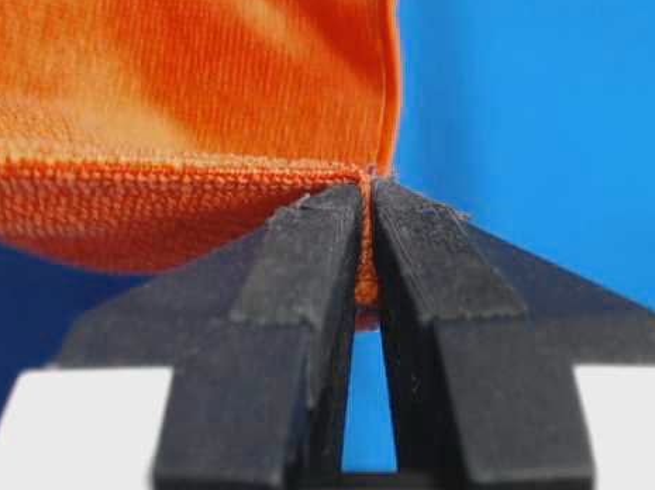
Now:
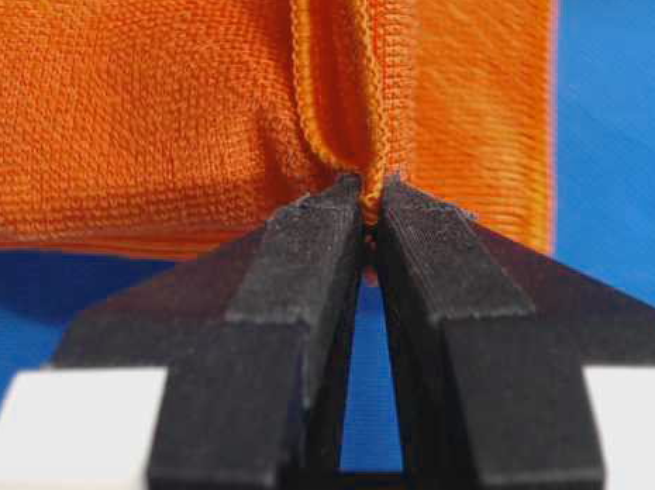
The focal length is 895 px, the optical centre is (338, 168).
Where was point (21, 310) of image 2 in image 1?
out of view
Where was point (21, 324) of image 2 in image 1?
out of view
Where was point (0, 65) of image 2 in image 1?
out of view
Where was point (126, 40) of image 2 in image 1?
out of view
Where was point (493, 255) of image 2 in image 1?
on the gripper
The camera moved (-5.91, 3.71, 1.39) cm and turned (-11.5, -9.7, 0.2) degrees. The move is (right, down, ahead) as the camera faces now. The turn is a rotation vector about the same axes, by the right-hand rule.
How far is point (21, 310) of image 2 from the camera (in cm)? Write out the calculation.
Same point in image 1: out of view, so can't triangulate
Depth by eye ≈ 19.2 cm
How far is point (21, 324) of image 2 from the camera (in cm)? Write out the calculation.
Same point in image 1: out of view, so can't triangulate
Depth by eye ≈ 19.1 cm
